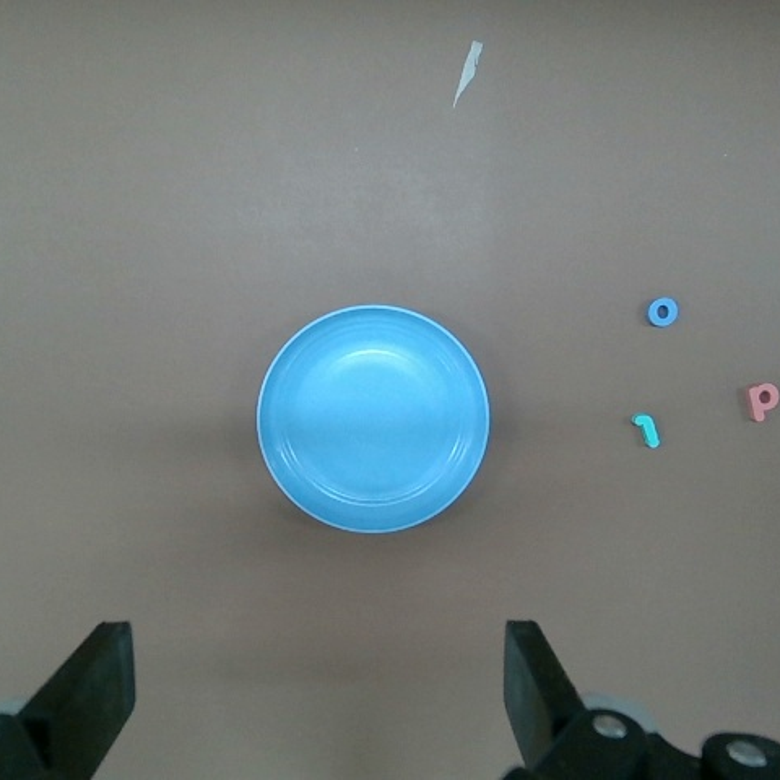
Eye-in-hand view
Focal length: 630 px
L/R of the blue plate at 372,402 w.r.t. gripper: Right
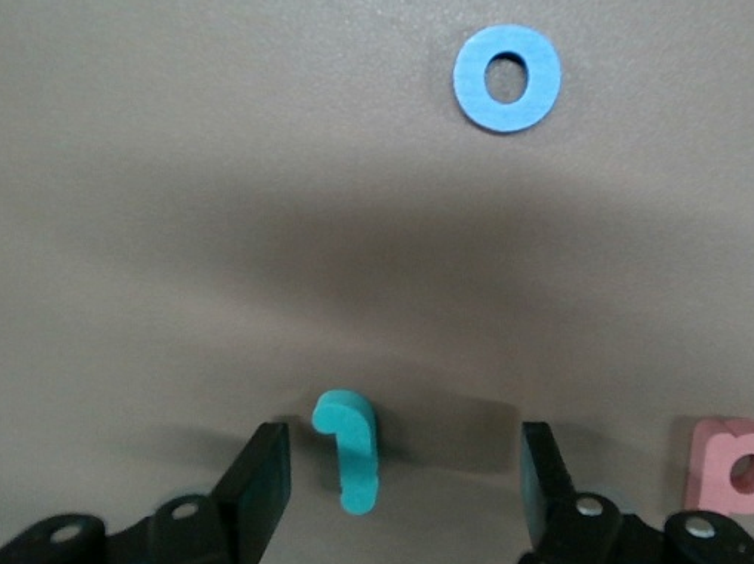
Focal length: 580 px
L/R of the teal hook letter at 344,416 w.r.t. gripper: Left
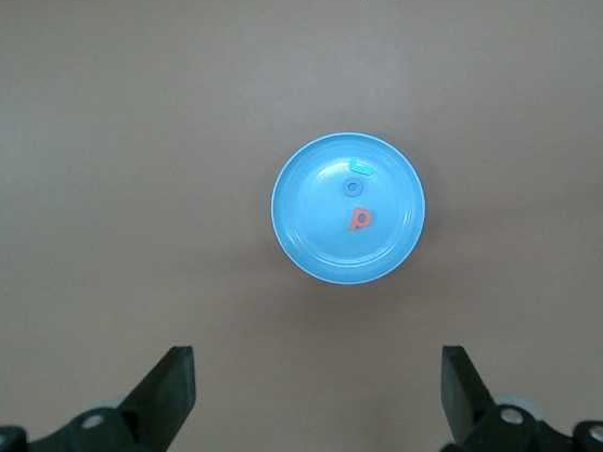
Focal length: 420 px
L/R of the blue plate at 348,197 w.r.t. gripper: Right
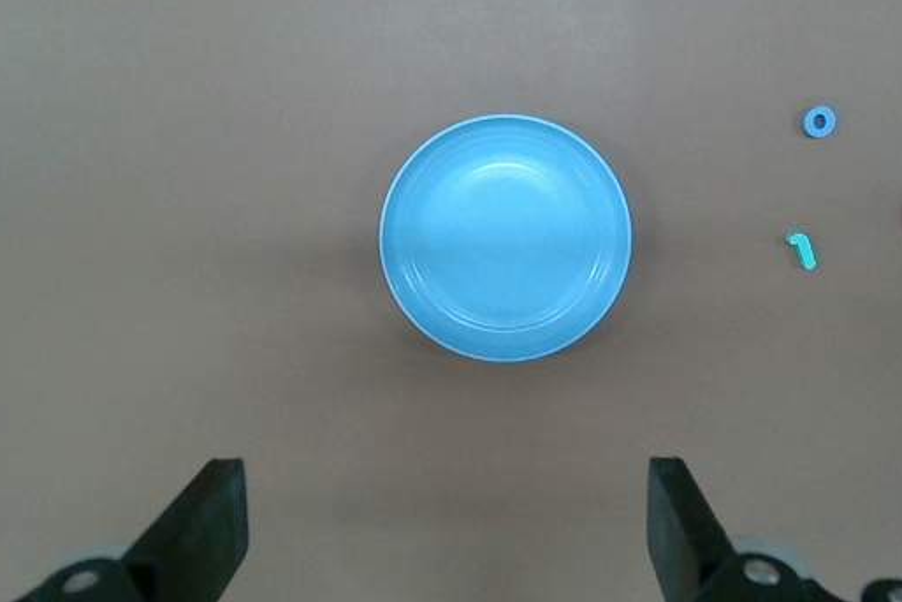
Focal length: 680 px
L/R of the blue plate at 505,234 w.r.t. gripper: Right
